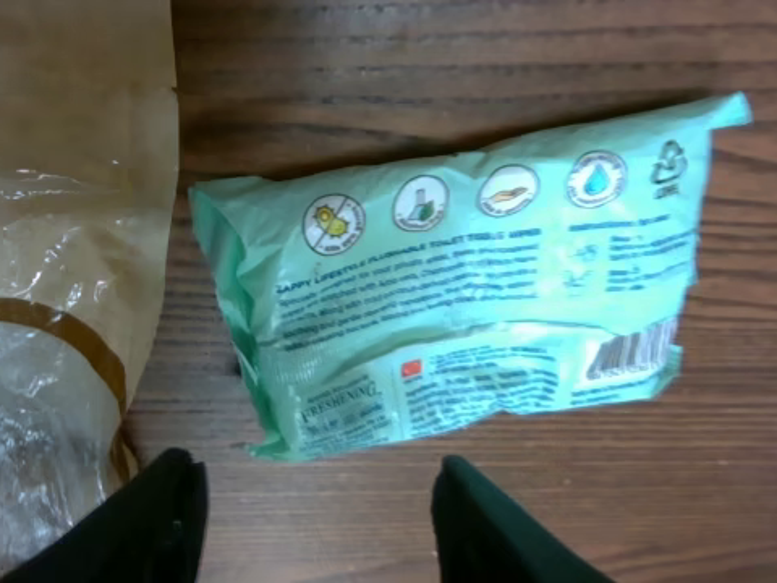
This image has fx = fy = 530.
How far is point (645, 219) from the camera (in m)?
0.11
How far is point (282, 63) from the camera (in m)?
0.11
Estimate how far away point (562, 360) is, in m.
0.13
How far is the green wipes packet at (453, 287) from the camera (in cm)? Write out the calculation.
Actual size: about 11.1 cm
Opposite edges: (229, 325), (697, 247)
Size in pixels = sqrt((697 - 229)^2 + (325 - 247)^2) = 474 px
Distance = focal length * actual size / size in pixels = 530 * 11.1 / 474 = 12.4 cm
